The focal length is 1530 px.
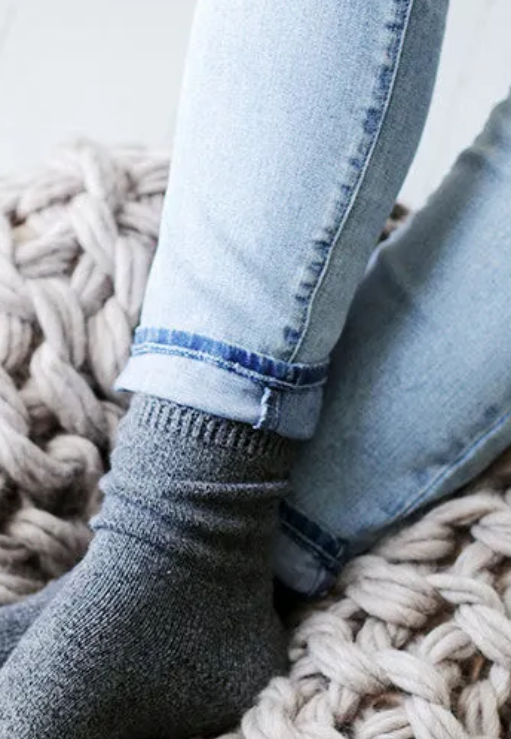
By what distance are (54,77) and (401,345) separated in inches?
18.0

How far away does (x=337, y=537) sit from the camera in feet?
2.60

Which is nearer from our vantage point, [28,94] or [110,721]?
[110,721]

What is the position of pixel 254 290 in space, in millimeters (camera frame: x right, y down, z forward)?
(-1, -36, 721)

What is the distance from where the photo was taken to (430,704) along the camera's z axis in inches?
27.4

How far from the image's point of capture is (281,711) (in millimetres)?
720

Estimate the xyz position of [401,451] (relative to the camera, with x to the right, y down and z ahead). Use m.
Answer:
(0.07, 0.04, 0.77)

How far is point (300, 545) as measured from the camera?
0.79m

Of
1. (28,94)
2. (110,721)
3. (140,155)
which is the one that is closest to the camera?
(110,721)

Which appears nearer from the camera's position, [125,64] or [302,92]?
[302,92]

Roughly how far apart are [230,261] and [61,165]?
0.58 ft

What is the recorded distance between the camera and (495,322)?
0.76 m

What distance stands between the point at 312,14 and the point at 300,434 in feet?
0.63

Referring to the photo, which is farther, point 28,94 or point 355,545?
point 28,94

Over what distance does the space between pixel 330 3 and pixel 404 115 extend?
64 mm

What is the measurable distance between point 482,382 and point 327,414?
3.1 inches

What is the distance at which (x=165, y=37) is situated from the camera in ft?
3.73

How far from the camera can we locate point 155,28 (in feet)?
3.74

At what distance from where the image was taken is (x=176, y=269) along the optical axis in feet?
2.41

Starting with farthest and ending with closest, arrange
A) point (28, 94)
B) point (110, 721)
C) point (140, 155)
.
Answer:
point (28, 94) > point (140, 155) > point (110, 721)

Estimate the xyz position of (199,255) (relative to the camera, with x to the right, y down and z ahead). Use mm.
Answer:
(-26, -53, 727)

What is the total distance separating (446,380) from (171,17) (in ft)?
1.60

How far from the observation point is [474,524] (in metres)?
0.77
